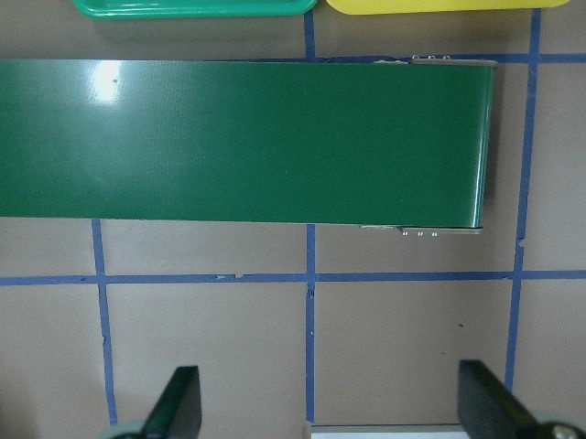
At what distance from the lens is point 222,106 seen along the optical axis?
15.62 inches

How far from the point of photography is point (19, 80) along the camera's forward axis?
396 millimetres

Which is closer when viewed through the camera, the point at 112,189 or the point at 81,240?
the point at 112,189

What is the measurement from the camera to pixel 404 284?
0.493 m

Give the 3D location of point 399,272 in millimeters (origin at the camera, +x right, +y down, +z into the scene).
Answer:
(121, 61, 491)

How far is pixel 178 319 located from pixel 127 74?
10.90 inches

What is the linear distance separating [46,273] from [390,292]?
1.322 feet

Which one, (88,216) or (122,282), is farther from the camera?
(122,282)

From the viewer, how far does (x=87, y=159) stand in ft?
1.331

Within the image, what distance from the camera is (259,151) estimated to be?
0.402 meters

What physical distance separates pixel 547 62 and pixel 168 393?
49.7 cm

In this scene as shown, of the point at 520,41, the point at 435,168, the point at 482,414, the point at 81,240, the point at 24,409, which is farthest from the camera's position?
the point at 24,409

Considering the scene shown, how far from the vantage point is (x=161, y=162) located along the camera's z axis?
40.5cm

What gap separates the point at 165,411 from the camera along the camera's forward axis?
4.56 inches

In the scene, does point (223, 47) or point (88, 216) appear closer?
point (88, 216)

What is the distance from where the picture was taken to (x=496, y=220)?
0.479 m

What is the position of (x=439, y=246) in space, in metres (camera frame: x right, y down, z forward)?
(0.164, 0.031, 0.485)

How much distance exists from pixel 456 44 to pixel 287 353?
39.4 cm

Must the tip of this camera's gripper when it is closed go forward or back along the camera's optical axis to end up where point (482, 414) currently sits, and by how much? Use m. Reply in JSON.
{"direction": "back", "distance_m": 0.033}

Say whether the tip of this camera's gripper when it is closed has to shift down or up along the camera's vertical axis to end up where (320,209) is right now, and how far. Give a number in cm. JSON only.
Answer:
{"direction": "up", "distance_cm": 6.7}

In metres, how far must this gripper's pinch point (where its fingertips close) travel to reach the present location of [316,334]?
0.354

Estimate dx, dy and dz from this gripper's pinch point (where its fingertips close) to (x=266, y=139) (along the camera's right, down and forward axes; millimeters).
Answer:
(-38, -133, 240)

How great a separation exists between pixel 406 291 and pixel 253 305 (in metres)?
0.179

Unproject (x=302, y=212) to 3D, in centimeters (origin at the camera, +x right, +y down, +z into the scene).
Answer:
(0.7, -0.7, 40.7)

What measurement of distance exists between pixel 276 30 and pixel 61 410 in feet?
1.708

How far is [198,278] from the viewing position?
0.496m

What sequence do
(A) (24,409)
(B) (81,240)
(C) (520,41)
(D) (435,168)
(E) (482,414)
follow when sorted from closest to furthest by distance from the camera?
1. (E) (482,414)
2. (D) (435,168)
3. (C) (520,41)
4. (B) (81,240)
5. (A) (24,409)
